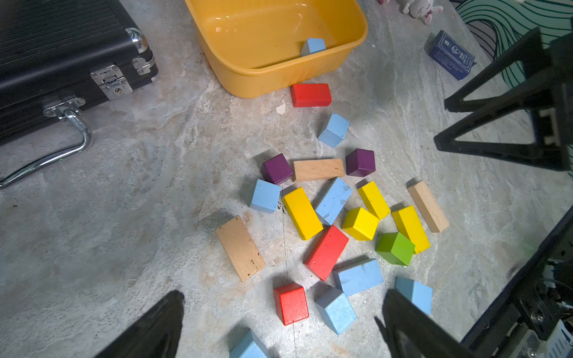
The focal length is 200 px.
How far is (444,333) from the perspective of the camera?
68 mm

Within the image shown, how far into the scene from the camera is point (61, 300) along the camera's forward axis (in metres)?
0.193

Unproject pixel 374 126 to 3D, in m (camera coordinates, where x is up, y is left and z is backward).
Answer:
(0.089, -0.157, -0.342)

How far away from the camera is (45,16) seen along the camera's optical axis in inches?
7.55

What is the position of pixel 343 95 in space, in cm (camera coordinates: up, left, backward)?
(13.8, -10.2, -34.1)

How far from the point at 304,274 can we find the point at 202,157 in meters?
0.191

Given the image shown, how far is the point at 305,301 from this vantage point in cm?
21.8

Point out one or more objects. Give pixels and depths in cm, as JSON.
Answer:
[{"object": "yellow tub", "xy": [279, 80], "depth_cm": 26.9}]

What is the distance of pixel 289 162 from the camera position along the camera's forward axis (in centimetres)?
28.7

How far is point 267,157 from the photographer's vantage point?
28.1 centimetres

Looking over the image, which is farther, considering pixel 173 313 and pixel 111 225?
pixel 111 225

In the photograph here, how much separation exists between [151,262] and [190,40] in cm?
28.7

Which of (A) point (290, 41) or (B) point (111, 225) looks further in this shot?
(A) point (290, 41)

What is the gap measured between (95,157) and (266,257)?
0.735ft

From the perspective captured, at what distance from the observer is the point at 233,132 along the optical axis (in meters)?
0.277

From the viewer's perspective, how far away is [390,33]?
414 millimetres

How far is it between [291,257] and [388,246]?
131mm

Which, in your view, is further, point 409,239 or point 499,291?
point 499,291
